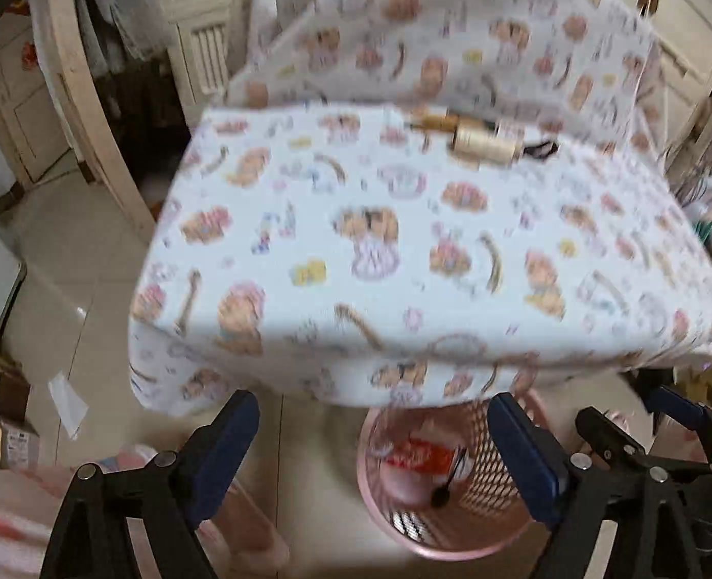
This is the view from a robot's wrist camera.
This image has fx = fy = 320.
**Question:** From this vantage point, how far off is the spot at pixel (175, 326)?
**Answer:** 144 millimeters

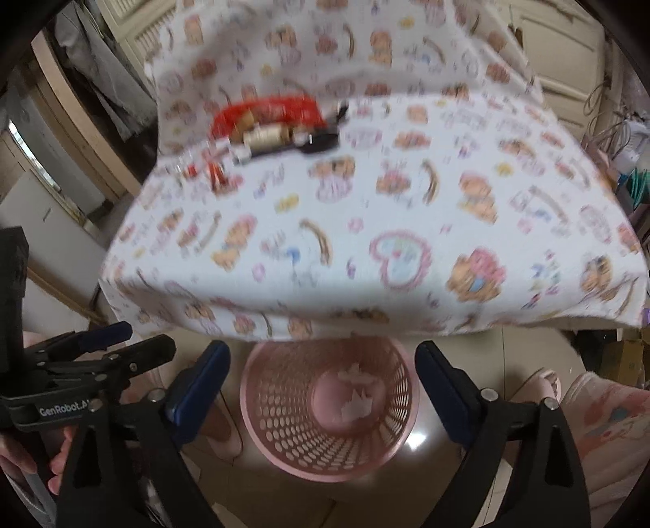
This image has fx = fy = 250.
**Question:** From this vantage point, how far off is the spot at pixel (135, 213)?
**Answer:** 260 millimeters

